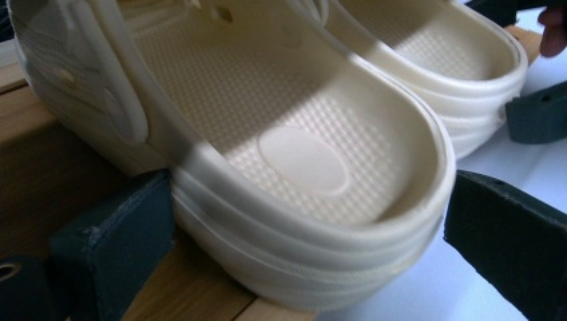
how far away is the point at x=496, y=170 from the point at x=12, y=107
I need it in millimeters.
287 mm
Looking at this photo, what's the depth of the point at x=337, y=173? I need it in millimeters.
109 mm
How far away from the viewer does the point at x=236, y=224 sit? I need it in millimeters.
77 mm
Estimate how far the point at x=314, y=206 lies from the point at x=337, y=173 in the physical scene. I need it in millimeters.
17 mm
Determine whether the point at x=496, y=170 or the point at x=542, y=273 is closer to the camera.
The point at x=542, y=273
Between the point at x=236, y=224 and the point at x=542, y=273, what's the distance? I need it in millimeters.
71 mm
